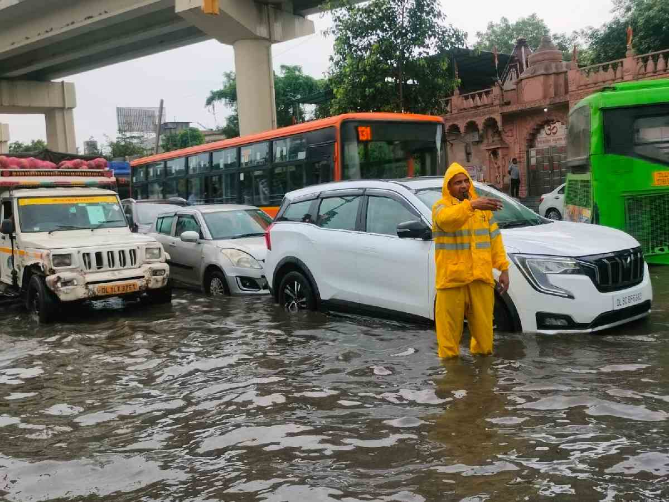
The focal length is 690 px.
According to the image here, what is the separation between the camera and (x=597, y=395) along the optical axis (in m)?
4.63

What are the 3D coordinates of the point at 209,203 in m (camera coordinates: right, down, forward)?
(-3.28, -1.25, 18.05)

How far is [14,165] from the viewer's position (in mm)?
11062

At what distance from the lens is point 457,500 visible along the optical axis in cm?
317

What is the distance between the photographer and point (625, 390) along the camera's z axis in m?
4.70

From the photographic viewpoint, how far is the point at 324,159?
13.8 m

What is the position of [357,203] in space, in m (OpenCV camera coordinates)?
(0.25, -0.52, 7.57)

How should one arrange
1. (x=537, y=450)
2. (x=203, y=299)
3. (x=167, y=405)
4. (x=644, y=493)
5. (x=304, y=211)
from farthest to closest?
(x=203, y=299) → (x=304, y=211) → (x=167, y=405) → (x=537, y=450) → (x=644, y=493)

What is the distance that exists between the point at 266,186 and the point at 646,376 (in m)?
11.7

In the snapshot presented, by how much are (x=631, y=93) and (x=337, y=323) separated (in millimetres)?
6006

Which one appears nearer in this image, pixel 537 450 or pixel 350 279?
pixel 537 450

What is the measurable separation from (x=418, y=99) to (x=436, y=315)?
15.5 m

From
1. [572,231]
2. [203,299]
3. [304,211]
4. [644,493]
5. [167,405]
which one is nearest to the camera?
[644,493]

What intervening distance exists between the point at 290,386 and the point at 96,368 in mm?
2204

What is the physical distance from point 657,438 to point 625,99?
25.3 feet

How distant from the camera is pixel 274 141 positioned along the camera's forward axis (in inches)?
610

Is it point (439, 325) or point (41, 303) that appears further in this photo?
point (41, 303)

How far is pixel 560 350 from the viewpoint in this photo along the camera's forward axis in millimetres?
5746

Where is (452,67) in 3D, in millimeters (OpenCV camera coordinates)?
(5838, -9095, 34062)

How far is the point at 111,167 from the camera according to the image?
27.3 meters

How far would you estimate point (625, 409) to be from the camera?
4.33 metres

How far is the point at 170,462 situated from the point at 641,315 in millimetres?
4580

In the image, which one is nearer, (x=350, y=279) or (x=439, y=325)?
(x=439, y=325)
